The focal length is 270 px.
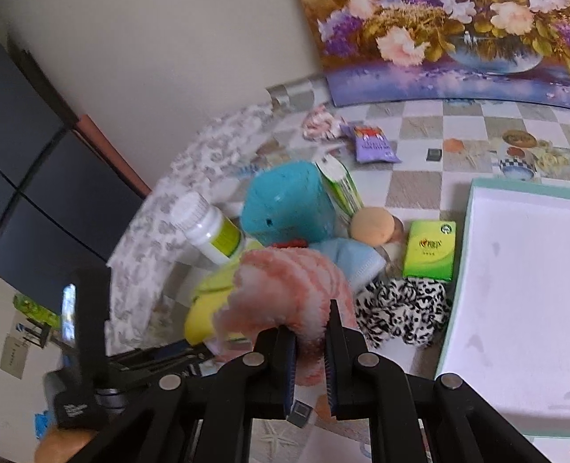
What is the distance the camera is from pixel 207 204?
322mm

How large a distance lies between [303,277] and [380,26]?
445mm

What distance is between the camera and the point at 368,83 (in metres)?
0.413

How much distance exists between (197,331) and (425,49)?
0.505 meters

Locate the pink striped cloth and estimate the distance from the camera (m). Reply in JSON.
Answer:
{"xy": [288, 291], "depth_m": 0.094}

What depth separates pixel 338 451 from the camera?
17.5 centimetres

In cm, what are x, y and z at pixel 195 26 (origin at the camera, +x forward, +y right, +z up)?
(53.5, -24.7, 53.7)

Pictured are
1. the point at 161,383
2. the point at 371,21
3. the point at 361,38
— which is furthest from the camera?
the point at 361,38

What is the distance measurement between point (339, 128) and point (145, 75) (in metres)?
0.785

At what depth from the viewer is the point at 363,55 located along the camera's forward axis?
38.1 cm

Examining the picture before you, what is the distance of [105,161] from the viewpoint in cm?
127.5

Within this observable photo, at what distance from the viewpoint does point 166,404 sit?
5.6cm

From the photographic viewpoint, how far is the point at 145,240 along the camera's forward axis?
54.2 cm

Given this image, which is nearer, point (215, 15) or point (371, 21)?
point (371, 21)

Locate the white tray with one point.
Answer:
[567, 300]

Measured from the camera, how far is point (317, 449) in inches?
7.20

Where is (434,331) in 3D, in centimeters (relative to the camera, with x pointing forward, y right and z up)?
(19.8, 12.9, -8.7)

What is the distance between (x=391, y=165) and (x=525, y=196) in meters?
0.179

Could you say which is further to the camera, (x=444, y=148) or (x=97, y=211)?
(x=97, y=211)
